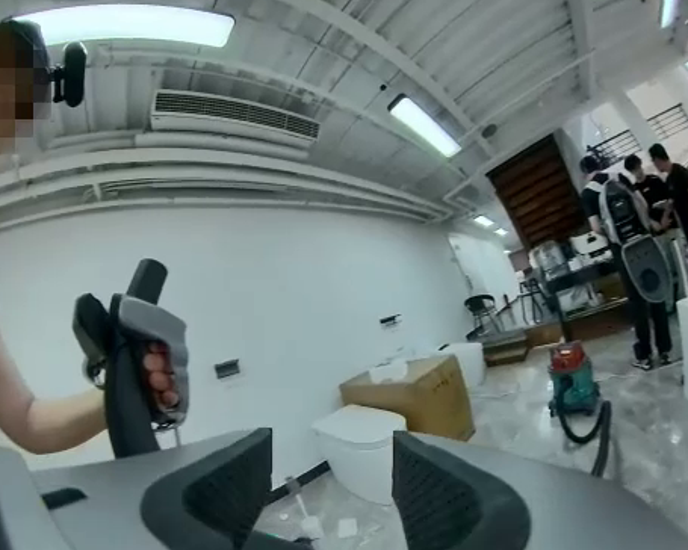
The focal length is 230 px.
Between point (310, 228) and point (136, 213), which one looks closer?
point (136, 213)

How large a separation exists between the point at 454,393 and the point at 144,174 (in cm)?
272.9

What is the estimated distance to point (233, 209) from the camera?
2058mm

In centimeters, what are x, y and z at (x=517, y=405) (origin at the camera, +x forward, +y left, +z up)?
(146.9, -149.3, -102.1)

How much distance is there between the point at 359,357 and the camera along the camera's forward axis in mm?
2125

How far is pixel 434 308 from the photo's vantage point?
130.54 inches

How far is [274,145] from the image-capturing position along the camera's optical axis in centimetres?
181.0

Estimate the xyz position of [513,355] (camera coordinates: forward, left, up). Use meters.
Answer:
(2.465, -2.202, -0.945)

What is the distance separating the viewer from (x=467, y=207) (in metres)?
4.310

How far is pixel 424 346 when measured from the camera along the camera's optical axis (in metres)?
2.795

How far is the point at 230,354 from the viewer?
1482 mm

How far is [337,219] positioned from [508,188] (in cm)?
309.4

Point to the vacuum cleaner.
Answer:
[572,376]

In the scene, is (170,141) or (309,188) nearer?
(170,141)

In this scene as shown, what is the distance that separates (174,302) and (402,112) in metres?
2.292

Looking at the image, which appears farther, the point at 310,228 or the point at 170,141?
the point at 310,228

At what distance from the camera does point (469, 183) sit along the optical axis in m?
3.510

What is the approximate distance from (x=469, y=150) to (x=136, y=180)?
3845 mm
